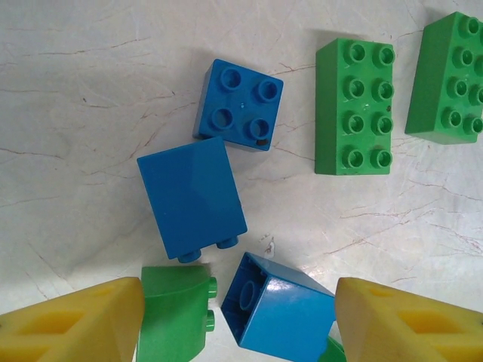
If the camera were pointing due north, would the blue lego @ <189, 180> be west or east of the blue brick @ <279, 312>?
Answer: west
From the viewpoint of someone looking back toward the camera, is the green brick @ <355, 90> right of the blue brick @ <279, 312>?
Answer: no
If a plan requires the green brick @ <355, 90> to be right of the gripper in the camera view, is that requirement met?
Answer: yes
